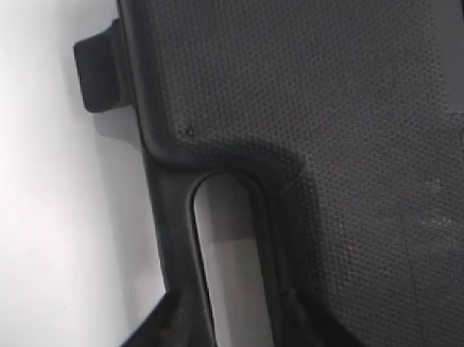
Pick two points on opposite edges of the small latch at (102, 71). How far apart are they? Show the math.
Actual span: about 2.8 cm
Edge pixels: (97, 34), (108, 109)
Span in the image = sqrt((108 - 97)^2 + (109 - 34)^2) = 76 px
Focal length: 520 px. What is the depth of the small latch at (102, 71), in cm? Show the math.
Distance from the camera = focal length * actual span / span in the image = 520 * 2.8 / 76 = 19.2 cm
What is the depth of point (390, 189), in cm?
18.0
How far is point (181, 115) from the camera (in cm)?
17.2
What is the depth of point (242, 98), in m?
0.174
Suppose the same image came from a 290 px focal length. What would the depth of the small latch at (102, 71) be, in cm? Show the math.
Distance from the camera = focal length * actual span / span in the image = 290 * 2.8 / 76 = 10.7 cm
